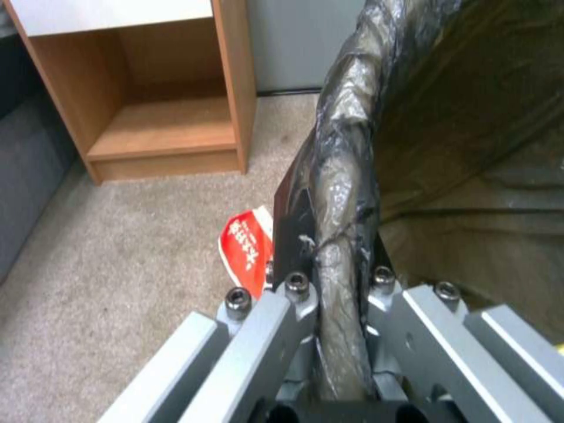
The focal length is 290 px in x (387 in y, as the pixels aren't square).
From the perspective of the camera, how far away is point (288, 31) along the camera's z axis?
821mm

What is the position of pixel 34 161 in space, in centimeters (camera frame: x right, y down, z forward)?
(-55.1, -8.9, 62.6)

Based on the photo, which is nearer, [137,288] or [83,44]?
[137,288]

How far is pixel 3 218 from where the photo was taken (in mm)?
553

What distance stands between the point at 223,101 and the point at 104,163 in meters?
0.314

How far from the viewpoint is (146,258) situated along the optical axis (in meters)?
0.553

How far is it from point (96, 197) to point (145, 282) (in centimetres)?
27.6

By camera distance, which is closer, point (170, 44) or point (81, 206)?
point (81, 206)

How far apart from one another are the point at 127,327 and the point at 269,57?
66.8 cm

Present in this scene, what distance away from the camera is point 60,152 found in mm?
699

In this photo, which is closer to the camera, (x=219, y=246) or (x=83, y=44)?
(x=219, y=246)

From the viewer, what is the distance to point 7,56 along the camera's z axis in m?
0.547

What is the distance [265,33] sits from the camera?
0.827m

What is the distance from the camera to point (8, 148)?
22.30 inches

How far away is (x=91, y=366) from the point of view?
43.4 cm

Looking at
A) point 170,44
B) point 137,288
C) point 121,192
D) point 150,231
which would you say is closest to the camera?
point 137,288

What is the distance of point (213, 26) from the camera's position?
0.796m

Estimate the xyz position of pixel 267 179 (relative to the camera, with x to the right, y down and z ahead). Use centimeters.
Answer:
(-3.3, -6.2, 67.1)

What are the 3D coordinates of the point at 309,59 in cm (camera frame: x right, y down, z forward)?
(8.2, -35.1, 85.6)

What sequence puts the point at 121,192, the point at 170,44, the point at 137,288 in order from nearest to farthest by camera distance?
the point at 137,288 < the point at 121,192 < the point at 170,44

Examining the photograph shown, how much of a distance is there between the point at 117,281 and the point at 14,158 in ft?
1.015

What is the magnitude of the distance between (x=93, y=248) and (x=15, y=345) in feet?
0.544

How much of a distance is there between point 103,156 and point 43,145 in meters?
0.134
